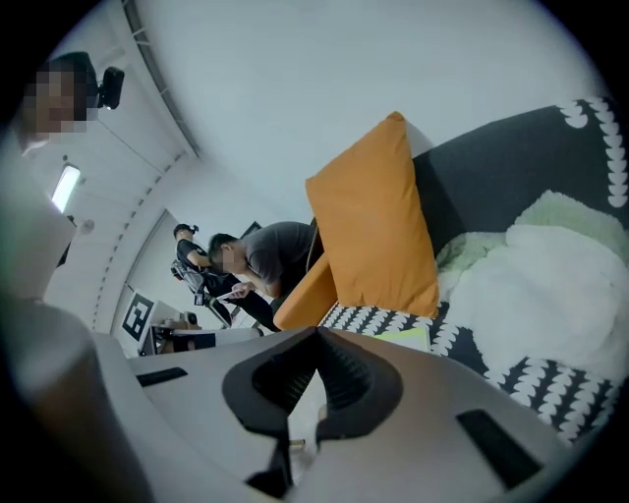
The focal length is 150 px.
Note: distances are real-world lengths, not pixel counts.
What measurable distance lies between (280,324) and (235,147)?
4.693 feet

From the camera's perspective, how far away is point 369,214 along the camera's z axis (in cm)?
33.2

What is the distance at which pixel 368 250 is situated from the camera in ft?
1.155

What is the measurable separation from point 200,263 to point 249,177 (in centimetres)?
102.7

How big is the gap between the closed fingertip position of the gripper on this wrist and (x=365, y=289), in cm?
31.3

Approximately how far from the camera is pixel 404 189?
0.860 ft

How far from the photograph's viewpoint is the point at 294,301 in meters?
0.644

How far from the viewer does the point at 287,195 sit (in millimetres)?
1212

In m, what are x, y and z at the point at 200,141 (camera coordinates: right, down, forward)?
(-1.648, -1.583, 1.413)

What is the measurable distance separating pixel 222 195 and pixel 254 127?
6.249 feet

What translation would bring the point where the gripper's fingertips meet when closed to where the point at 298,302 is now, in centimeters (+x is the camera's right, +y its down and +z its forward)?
(-9.1, 14.9, 52.9)

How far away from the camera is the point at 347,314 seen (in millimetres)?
546

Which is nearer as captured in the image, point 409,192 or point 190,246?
point 409,192

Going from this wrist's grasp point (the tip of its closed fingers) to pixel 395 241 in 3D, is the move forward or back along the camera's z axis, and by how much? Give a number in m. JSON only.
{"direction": "forward", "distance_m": 0.183}

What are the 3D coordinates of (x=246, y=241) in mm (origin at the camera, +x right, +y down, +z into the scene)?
(-435, -90, 817)

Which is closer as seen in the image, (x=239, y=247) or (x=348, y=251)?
(x=348, y=251)

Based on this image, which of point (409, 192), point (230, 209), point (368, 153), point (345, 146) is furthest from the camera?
point (230, 209)

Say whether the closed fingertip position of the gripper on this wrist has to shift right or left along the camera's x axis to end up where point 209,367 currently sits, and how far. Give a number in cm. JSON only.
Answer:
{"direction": "left", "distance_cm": 4.7}

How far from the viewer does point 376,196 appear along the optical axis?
1.012 ft

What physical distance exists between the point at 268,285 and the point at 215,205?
2.151 meters

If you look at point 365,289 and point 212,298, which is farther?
point 212,298

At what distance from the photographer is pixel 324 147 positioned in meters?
0.535

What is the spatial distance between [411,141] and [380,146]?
105mm

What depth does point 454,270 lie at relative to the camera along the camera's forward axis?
28.0 cm

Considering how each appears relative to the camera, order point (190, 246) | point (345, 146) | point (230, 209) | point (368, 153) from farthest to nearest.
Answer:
point (230, 209)
point (190, 246)
point (345, 146)
point (368, 153)

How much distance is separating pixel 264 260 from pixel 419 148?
796 millimetres

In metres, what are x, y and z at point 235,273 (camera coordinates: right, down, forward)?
(-0.547, 0.111, 0.878)
